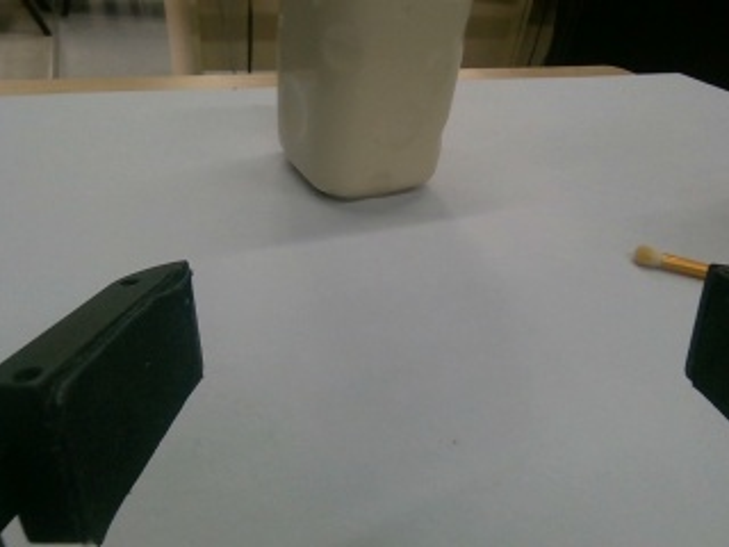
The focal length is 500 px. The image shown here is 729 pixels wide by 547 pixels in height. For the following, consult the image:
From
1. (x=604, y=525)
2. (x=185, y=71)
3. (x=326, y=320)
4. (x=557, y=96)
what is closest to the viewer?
(x=604, y=525)

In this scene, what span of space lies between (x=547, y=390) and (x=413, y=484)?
0.229ft

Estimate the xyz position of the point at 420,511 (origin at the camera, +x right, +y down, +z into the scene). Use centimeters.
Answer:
(1.7, 7.2, 14.8)

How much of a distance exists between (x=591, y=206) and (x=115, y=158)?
0.980 feet

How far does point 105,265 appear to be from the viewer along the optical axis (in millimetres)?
224

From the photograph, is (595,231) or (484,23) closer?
(595,231)

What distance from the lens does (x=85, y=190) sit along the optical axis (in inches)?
10.64

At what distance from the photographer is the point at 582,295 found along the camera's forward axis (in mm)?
241

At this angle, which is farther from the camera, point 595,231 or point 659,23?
point 659,23

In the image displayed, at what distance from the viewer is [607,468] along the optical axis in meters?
0.17

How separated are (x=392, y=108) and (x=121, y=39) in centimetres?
317.9

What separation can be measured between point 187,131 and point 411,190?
0.16 meters

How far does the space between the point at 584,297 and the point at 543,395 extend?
0.07 metres

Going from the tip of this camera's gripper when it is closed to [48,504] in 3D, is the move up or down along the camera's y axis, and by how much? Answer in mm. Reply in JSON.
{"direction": "down", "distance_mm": 26}

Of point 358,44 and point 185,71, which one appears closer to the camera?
point 358,44

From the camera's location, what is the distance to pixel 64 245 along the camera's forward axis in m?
0.23

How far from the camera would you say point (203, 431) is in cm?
16.4

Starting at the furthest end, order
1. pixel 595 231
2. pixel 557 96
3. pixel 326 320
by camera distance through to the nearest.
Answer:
1. pixel 557 96
2. pixel 595 231
3. pixel 326 320

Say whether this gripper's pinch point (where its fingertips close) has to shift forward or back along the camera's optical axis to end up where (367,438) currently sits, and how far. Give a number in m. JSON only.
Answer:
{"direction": "forward", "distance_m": 0.056}

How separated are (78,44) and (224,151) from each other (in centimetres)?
299.7

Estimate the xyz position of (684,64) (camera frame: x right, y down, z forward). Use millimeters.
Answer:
(826, -538, 1222)

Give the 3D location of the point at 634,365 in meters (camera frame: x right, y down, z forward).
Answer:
(0.116, 0.040, 0.206)

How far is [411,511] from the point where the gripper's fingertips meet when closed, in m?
0.08

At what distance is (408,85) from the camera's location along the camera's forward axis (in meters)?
0.24

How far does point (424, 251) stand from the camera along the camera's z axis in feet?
0.84

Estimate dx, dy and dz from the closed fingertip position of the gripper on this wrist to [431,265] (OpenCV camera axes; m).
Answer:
(0.018, -0.006, 0.137)

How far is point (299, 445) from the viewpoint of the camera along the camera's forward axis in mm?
163
